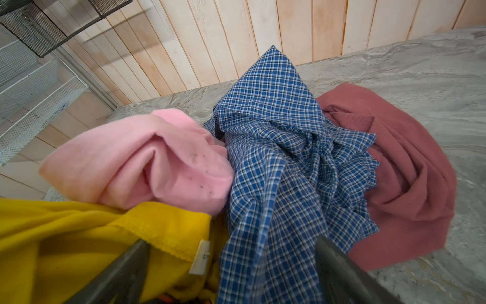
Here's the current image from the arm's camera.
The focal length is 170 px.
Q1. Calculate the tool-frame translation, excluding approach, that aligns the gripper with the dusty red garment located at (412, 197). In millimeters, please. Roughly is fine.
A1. Right by 183mm, then down by 29mm

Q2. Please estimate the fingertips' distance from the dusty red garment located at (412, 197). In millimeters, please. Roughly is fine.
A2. 197mm

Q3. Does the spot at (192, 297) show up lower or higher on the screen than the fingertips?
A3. Lower

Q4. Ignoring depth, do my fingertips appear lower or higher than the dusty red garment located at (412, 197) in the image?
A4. Lower

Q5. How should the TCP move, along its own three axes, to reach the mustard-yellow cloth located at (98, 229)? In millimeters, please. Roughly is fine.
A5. Left by 61mm, then up by 20mm, then back by 6mm

